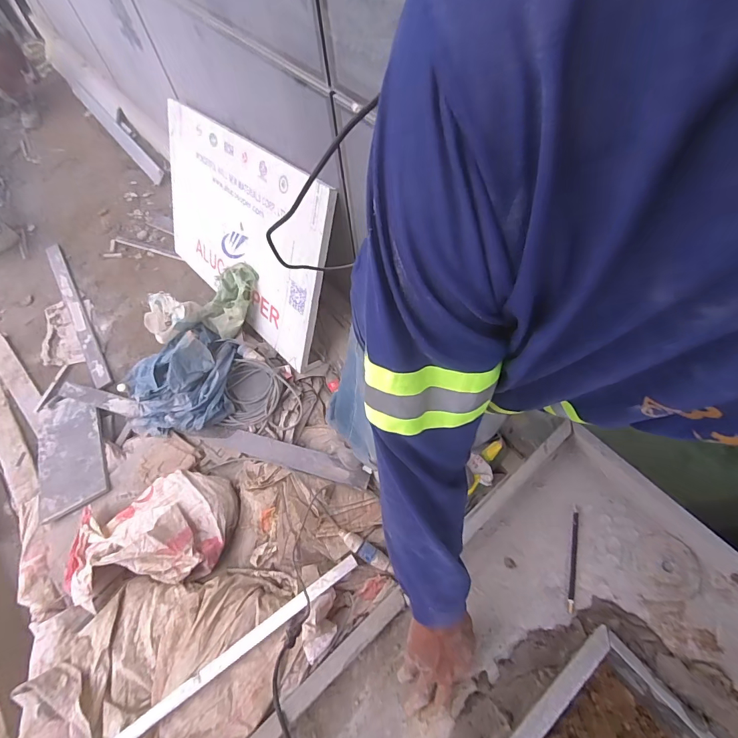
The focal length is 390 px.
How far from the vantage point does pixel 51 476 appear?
5.051ft

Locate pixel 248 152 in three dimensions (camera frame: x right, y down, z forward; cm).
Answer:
(-43.8, -78.4, 143.2)

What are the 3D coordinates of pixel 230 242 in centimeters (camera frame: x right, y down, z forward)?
(-59.7, -54.5, 169.9)

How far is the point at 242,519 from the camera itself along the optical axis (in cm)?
142.2

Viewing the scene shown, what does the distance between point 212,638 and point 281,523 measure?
0.362m

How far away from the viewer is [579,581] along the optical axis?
575 mm

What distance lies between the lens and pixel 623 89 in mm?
116

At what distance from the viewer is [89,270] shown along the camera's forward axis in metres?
2.162

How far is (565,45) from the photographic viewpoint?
0.112m

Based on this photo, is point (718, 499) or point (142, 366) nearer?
point (718, 499)

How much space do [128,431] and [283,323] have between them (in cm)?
80.3

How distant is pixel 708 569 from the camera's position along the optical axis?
1.818 ft

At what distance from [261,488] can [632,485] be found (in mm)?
1171

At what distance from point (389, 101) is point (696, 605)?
728 millimetres

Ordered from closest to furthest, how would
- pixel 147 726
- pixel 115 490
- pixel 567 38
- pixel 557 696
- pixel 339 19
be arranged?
pixel 567 38
pixel 557 696
pixel 339 19
pixel 147 726
pixel 115 490

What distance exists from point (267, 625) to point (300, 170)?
4.566 feet

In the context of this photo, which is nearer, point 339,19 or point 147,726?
point 339,19

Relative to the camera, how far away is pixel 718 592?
544 millimetres

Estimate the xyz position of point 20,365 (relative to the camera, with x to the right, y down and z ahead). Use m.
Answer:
(-1.665, -0.014, 1.886)

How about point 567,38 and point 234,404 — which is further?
point 234,404

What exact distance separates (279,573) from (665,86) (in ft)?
4.627

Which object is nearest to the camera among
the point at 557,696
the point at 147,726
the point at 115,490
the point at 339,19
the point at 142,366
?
the point at 557,696

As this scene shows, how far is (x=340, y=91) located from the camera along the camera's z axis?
0.913m
